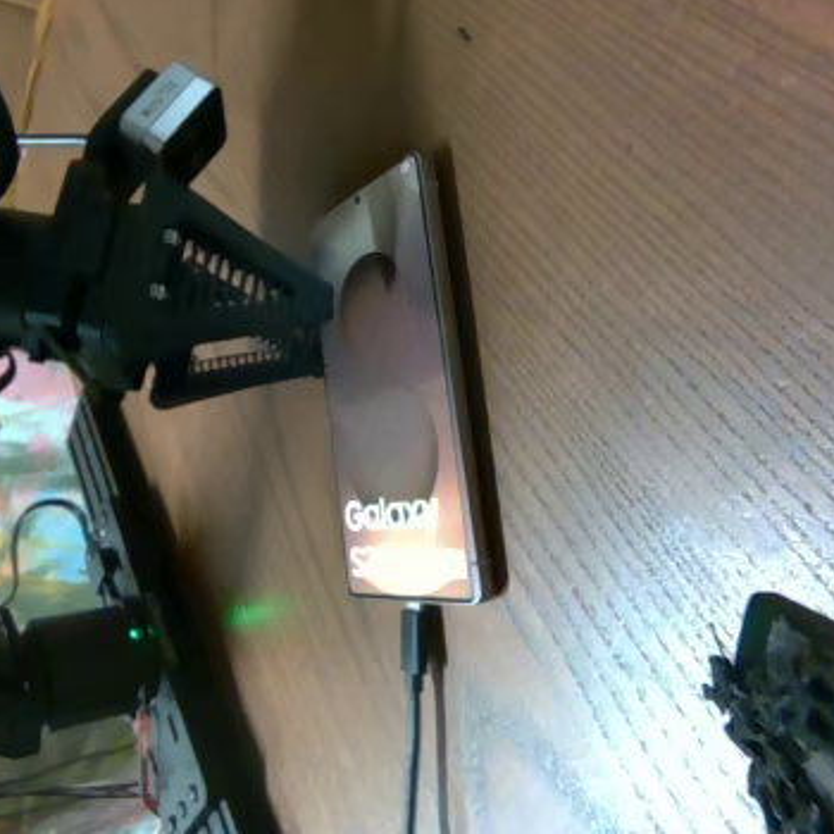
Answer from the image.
Q1. length the phone at (406, 468) please
Reply in plain English.
A1. From one end to the other, the phone at (406, 468) is roughly 0.159 m.

